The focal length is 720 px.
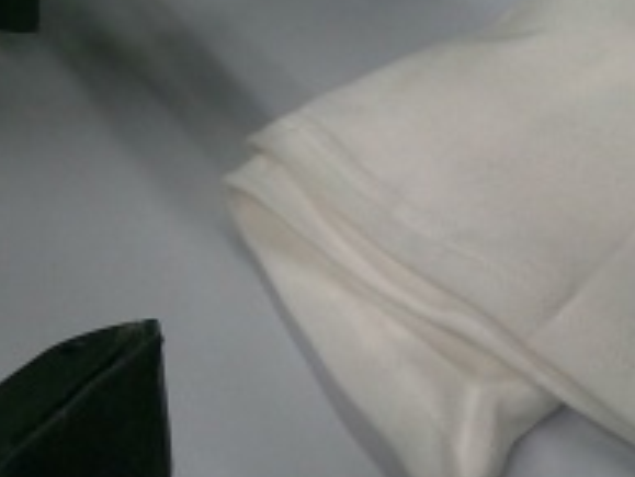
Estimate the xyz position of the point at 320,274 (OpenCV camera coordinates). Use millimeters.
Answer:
(1, 9, 186)

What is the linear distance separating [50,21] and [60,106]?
64 millimetres

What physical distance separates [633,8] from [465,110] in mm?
58

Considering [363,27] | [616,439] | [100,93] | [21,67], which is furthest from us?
[21,67]

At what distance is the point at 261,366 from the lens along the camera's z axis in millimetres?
184

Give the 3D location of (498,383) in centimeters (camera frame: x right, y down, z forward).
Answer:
(3.9, 3.1, 14.7)

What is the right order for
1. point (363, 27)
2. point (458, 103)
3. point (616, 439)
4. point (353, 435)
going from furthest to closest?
point (363, 27) > point (458, 103) > point (353, 435) > point (616, 439)

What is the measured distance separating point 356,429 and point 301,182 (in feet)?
0.216

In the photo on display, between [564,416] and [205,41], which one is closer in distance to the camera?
[564,416]

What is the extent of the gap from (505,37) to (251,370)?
0.374 feet

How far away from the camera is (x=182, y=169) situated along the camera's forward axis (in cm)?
24.3

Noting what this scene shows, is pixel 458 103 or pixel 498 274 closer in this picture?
pixel 498 274

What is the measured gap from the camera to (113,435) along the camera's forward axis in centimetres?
6.9

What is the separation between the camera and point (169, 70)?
0.922 ft

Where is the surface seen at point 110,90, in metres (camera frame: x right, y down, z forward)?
(-0.074, -0.054, 0.284)

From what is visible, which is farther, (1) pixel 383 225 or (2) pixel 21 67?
(2) pixel 21 67

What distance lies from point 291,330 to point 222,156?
0.251 ft

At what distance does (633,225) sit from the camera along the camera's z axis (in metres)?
0.150

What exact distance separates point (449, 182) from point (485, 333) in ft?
0.148

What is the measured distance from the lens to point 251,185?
7.73 inches

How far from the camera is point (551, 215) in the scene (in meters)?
0.160

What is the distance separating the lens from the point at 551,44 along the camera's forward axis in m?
0.191

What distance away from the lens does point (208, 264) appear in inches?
8.35
